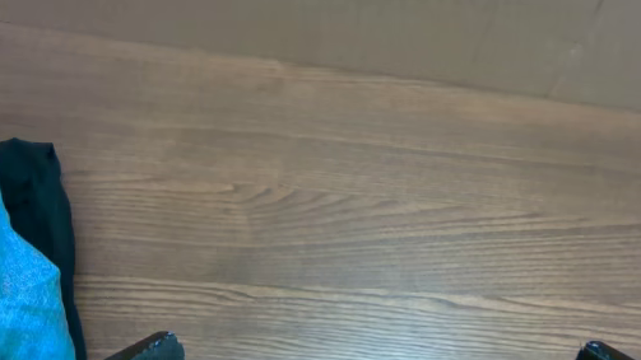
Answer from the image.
[request] Of left or right, which half of the picture lacks the part of the black garment at column 36, row 200?
[reply] right
[request] Would a gripper nudging the blue fabric at column 21, row 340 straight to the image's vertical midline push it left or right?
[reply] right
